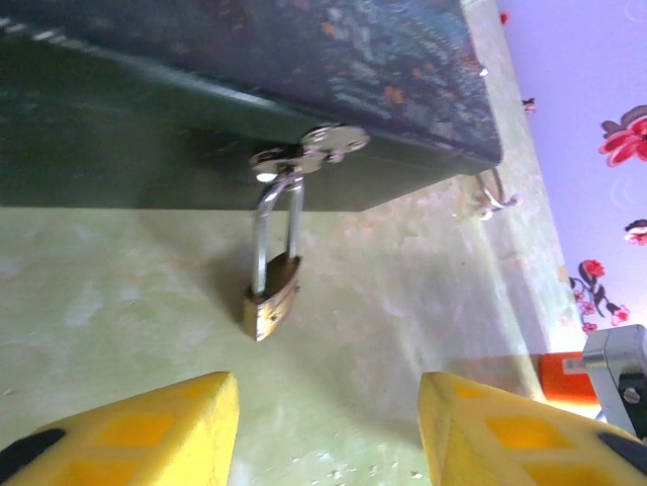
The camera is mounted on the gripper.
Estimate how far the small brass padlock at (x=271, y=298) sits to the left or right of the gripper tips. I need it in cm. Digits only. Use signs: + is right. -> -2
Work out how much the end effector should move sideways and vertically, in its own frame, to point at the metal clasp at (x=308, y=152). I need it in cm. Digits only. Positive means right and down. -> -1, -4
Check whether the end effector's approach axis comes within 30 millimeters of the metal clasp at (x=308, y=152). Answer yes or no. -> no
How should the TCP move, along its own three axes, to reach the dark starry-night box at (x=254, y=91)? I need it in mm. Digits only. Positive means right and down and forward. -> -16, -60, 18
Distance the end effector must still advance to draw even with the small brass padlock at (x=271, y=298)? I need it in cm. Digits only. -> 5
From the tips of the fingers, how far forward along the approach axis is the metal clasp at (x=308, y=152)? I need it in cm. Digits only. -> 4
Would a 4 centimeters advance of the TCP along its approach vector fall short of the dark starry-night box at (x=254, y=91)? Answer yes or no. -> no
